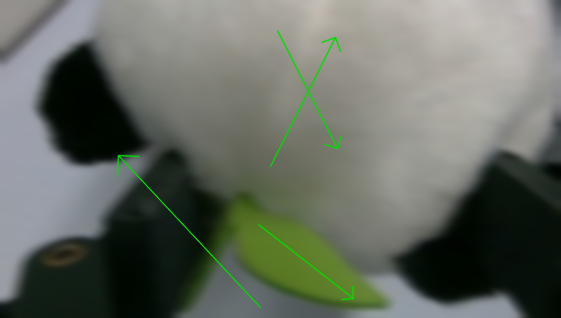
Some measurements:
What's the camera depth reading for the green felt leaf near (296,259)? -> 67 millimeters
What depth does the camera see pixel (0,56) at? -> 247 millimeters
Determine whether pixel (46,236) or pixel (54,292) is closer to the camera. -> Pixel (54,292)
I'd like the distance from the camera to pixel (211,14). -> 68 millimeters
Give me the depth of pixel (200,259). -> 86 millimeters
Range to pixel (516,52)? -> 70 millimeters
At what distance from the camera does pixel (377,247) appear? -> 75 millimeters
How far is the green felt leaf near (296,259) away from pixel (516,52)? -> 53 millimeters
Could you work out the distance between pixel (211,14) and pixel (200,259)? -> 49 millimeters
